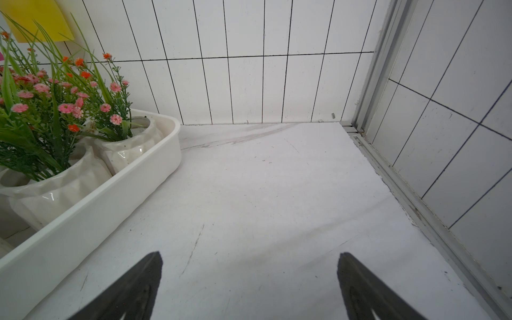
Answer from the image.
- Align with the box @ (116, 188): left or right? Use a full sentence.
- The box @ (116, 188) is positioned to the gripper's left.
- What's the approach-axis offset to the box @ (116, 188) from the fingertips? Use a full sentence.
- To be level with the box @ (116, 188), the gripper must still advance 10 cm.
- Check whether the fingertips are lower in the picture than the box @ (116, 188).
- Yes.
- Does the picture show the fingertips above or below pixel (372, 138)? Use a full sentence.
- The fingertips appear below pixel (372, 138) in the picture.
